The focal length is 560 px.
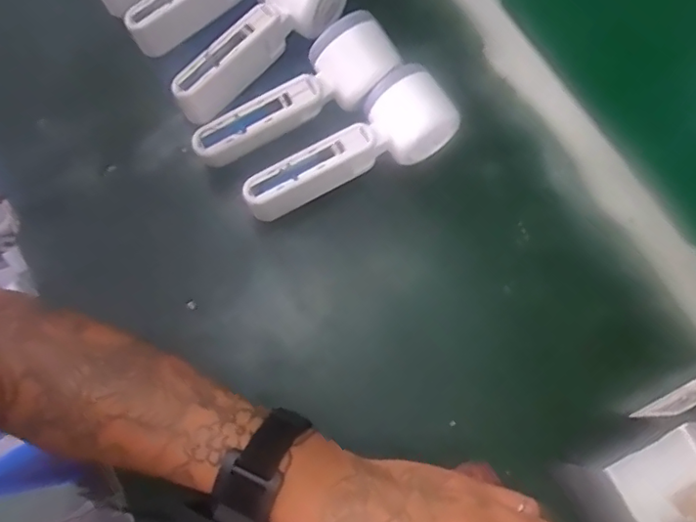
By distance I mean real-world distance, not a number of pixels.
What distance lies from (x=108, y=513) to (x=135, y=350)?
0.864 feet

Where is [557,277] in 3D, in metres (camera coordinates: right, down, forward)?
(0.159, 0.012, 0.425)

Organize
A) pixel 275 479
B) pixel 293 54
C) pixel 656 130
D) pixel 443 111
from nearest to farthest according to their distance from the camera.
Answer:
pixel 275 479, pixel 443 111, pixel 293 54, pixel 656 130

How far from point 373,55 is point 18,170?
0.979 ft

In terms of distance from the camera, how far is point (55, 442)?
1.052 ft

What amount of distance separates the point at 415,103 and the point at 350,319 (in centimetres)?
16.3

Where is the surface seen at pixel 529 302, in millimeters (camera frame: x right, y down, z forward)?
(137, 31, 422)

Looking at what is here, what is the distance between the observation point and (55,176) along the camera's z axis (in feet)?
1.466

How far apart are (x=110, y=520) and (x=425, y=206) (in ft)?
1.281

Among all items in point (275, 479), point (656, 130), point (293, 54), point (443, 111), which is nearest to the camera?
point (275, 479)

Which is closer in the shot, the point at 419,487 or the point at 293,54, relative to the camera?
the point at 419,487

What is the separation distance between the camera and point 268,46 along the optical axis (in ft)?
1.415

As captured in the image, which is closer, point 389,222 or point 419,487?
point 419,487

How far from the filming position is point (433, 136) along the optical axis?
1.359 feet

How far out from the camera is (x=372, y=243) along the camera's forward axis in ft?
1.356

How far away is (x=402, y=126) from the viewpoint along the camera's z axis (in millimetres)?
409

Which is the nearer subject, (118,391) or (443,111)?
(118,391)

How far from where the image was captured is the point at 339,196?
428mm

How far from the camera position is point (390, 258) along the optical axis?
412mm

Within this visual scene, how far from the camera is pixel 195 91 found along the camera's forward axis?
412 mm

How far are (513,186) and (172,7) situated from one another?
29.6 centimetres

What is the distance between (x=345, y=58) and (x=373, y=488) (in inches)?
11.86

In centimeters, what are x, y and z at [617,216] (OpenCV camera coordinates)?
(21.2, -3.5, 44.0)
